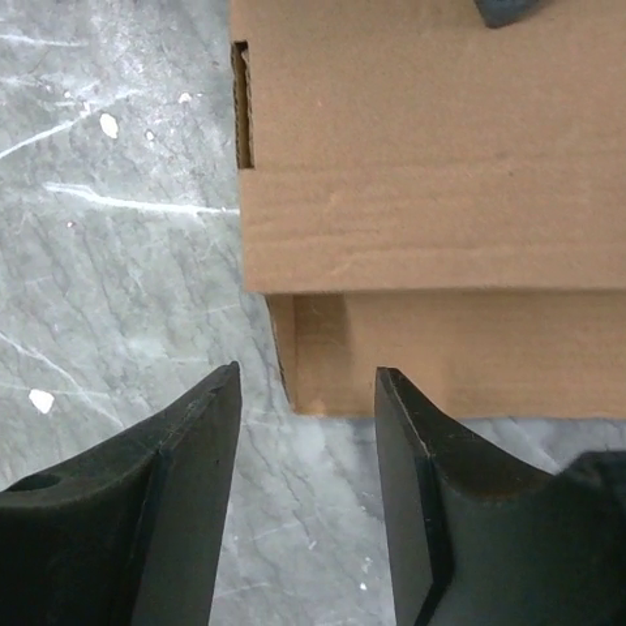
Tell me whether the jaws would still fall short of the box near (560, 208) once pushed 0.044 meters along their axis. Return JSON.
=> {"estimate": false}
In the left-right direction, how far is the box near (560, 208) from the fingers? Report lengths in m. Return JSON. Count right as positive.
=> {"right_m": 0.06}
